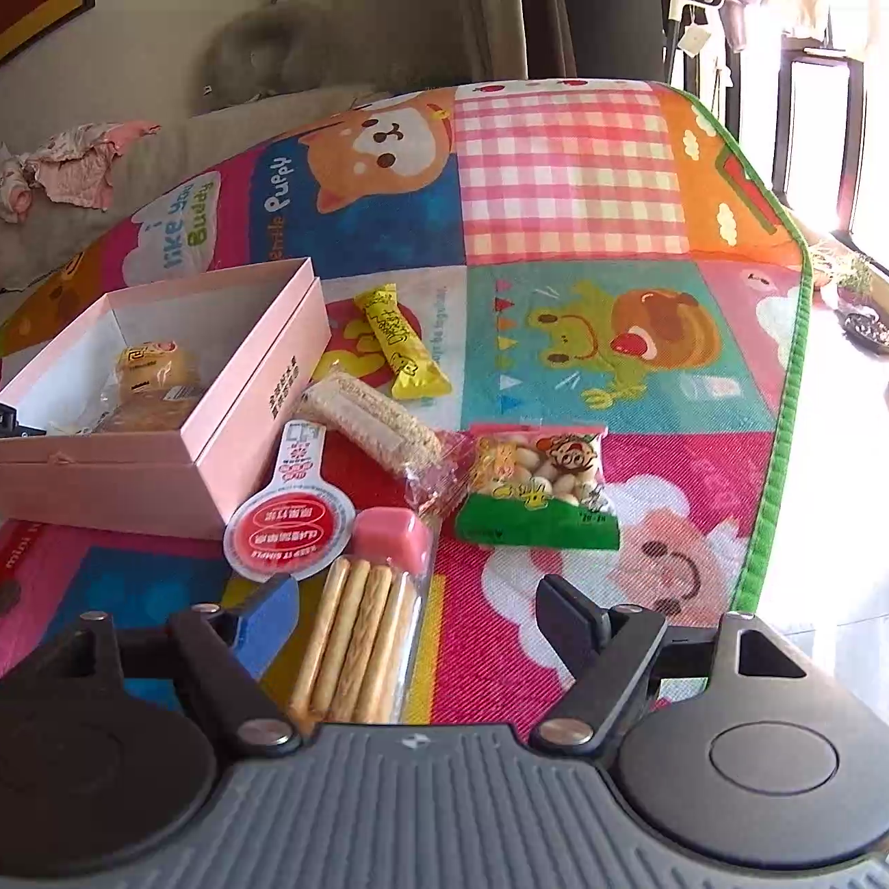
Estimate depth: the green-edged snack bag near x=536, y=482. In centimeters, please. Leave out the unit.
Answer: 22.5
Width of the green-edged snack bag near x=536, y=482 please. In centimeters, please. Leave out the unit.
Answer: 6.0
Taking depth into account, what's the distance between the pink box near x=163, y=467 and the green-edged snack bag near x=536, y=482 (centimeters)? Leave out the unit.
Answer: 16.6
